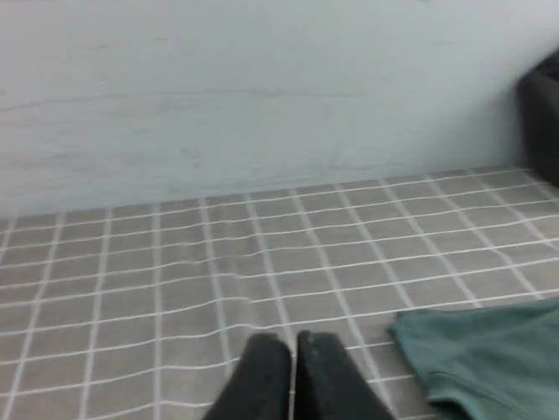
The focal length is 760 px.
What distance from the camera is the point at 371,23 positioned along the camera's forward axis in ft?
2.515

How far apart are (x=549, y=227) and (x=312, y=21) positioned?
300 mm

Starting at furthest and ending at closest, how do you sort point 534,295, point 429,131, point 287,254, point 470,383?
1. point 429,131
2. point 287,254
3. point 534,295
4. point 470,383

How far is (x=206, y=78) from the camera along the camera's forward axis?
2.464 feet

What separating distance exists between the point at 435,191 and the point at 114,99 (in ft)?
1.082

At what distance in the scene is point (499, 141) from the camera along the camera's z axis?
848mm

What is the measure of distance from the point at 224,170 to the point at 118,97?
0.136 metres

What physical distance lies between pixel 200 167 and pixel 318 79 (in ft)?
0.501

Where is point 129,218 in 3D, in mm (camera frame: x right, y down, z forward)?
(-148, 8, 745)

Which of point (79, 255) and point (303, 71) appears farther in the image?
point (303, 71)

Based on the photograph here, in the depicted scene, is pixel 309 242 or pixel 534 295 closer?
pixel 534 295

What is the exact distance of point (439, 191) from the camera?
0.761 metres

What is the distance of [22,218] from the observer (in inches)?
29.97

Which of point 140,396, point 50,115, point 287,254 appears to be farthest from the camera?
point 50,115

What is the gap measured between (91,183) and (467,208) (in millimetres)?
374

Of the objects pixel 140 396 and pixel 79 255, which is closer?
pixel 140 396

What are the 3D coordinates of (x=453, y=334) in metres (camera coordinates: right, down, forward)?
(0.117, 0.084, 0.515)

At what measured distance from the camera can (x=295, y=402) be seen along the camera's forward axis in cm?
10.3

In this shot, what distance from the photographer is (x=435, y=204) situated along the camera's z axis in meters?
0.731

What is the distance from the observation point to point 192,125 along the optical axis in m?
0.771

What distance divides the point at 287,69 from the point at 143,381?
38.5 cm

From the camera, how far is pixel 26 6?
678mm

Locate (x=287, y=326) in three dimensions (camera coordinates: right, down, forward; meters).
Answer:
(0.005, 0.084, 0.550)
